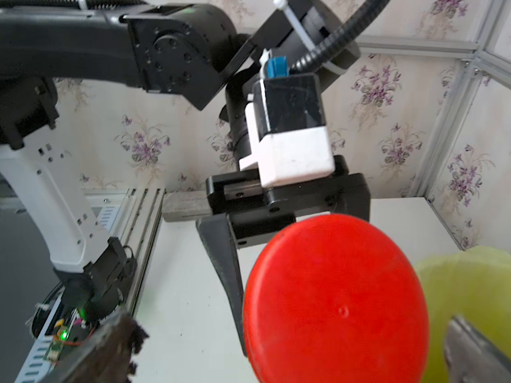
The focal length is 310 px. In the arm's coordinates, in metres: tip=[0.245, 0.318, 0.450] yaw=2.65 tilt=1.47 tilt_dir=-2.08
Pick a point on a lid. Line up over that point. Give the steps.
Lid: at (334, 322)
Spot straight below the gripper: (280, 371)
Error right in the image ~ 0.018 m
Error up in the image ~ 0.012 m
Image right, in the arm's axes = (cos(yaw), sin(yaw)) = (cos(2.65), sin(2.65)) = (-0.882, 0.472)
Image up, in the arm's axes = (-sin(yaw), cos(yaw)) = (-0.472, -0.882)
Move = error right * image right + error up * image up = 0.018 * (-0.882, 0.472) + 0.012 * (-0.472, -0.882) = (-0.022, -0.002) m
Goal = tip + move = (0.245, 0.318) + (-0.022, -0.002) = (0.223, 0.316) m
Distance to move = sqrt((-0.022)**2 + (-0.002)**2) = 0.022 m
Lined up already (within 0.02 m)? 0.022 >= 0.02, so no
